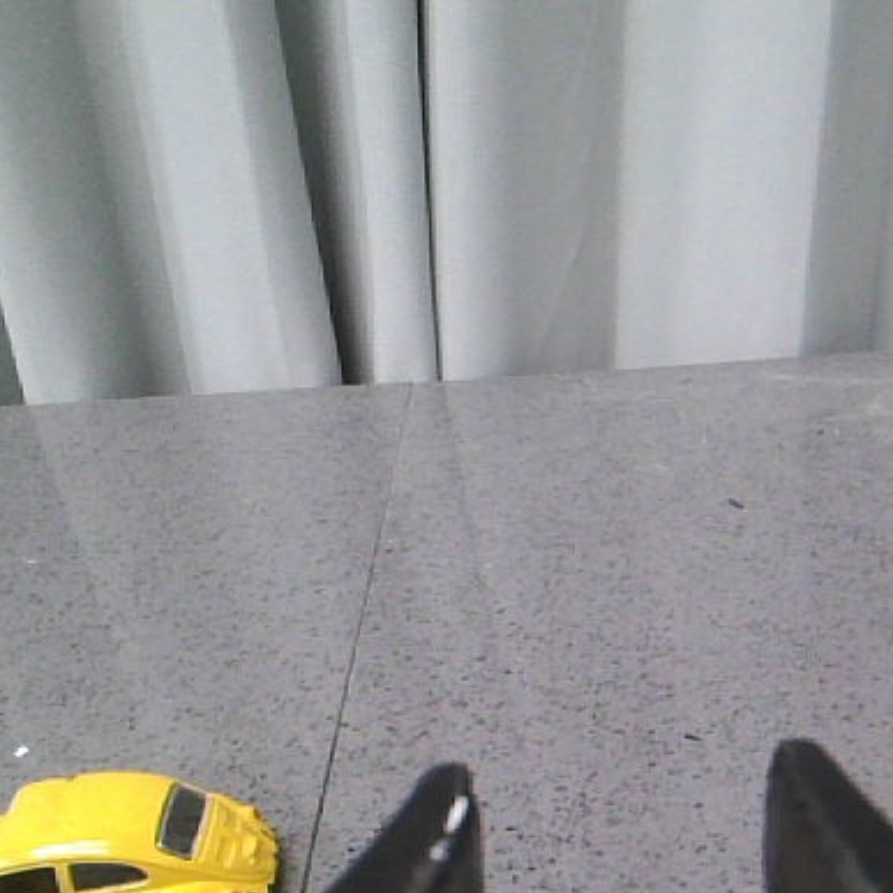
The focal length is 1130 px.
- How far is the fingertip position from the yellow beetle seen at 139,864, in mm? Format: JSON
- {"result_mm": 236}
